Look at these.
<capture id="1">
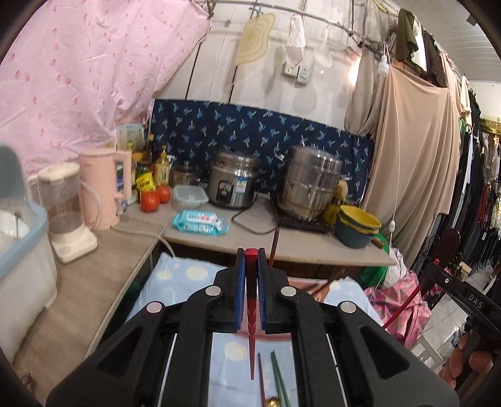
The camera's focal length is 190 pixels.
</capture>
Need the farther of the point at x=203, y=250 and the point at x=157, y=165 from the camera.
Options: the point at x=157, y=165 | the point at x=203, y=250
the point at x=157, y=165

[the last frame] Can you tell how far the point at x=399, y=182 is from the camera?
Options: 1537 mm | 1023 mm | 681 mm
1023 mm

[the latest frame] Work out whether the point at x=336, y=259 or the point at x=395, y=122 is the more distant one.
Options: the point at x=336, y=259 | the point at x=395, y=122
the point at x=395, y=122

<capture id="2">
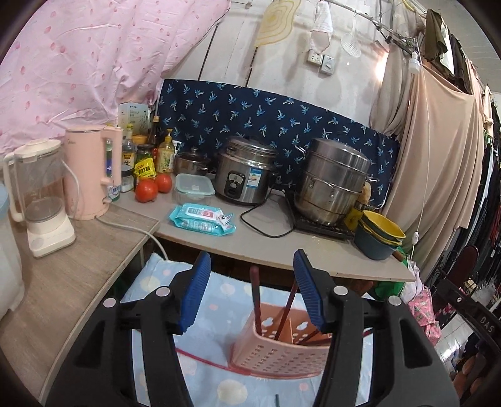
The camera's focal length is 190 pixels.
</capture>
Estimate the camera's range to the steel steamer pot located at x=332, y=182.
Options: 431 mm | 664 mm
664 mm

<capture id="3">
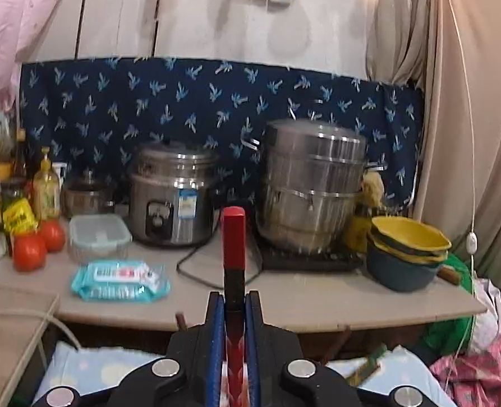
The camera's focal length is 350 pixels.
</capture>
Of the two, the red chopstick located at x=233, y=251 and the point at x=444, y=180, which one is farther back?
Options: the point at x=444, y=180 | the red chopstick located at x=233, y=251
the point at x=444, y=180

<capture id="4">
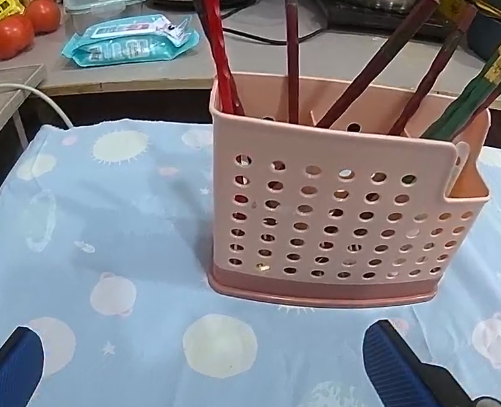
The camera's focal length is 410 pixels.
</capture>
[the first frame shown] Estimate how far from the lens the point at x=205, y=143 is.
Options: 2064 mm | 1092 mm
1092 mm

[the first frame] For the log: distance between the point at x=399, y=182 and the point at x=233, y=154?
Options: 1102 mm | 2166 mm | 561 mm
1102 mm

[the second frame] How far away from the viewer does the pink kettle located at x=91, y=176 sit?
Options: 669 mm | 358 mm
358 mm

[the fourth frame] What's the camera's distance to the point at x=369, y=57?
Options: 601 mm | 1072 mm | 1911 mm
601 mm

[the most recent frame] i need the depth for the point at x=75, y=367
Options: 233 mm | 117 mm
233 mm

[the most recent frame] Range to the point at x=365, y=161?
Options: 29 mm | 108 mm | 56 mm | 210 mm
210 mm

